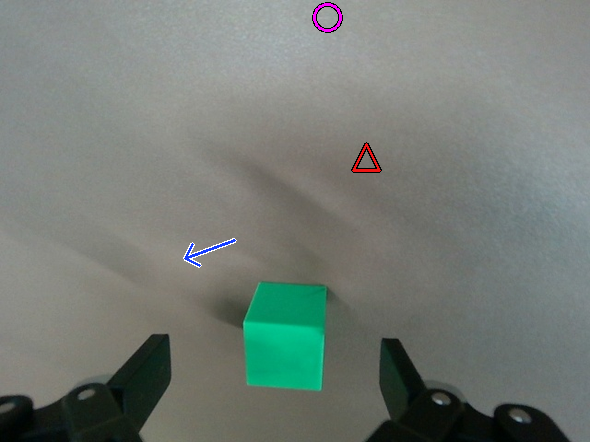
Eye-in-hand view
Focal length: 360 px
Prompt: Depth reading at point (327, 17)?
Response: 12.7 cm

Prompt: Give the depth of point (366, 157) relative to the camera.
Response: 14.3 cm

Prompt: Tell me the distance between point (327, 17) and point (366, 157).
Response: 5.3 cm

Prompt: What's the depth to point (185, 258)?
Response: 17.0 cm

